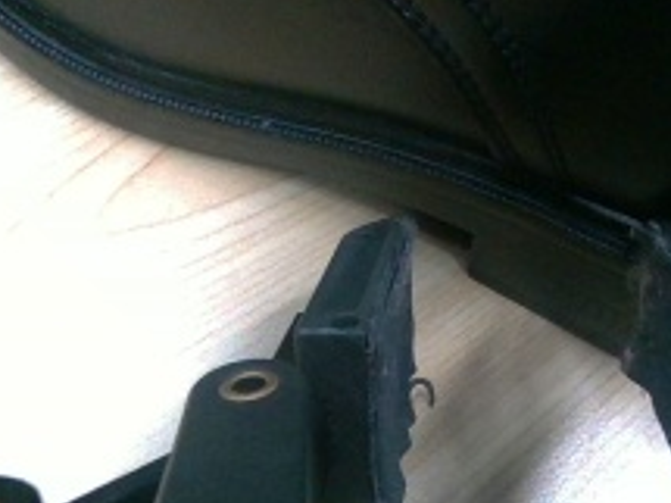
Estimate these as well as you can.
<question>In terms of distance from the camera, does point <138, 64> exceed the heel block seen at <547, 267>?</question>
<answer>Yes.</answer>
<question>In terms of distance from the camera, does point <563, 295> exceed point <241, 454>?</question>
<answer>Yes.</answer>
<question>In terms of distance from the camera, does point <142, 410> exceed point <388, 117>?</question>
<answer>Yes.</answer>
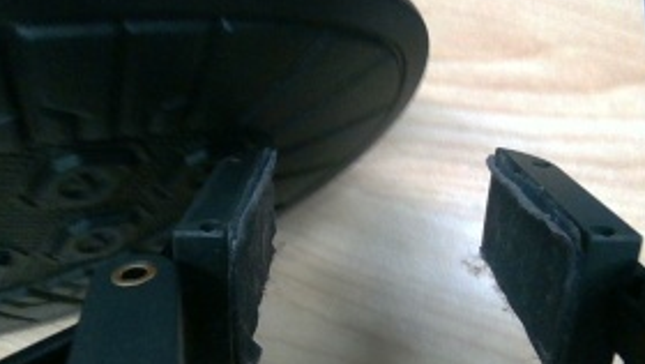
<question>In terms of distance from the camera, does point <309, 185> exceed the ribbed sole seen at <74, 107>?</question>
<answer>Yes.</answer>
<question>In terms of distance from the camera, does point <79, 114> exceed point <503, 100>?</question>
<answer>No.</answer>
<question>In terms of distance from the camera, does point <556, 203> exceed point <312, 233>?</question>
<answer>No.</answer>
